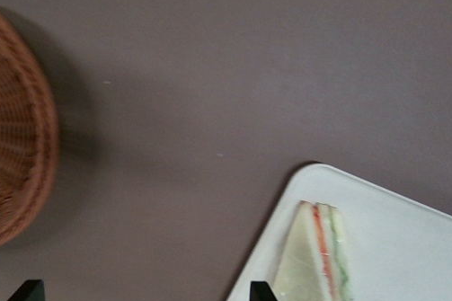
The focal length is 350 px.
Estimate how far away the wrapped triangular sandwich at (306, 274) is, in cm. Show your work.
Physical size ~ 8.9 cm
Edge pixels: (274, 279), (349, 269)
Size in the image = sqrt((349 - 274)**2 + (279 - 269)**2) = 76 px
Distance = focal length * physical size / size in the image = 350 * 8.9 / 76 = 41.0 cm
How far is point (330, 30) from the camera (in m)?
0.363
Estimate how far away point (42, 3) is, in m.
0.363
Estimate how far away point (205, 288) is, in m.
0.456
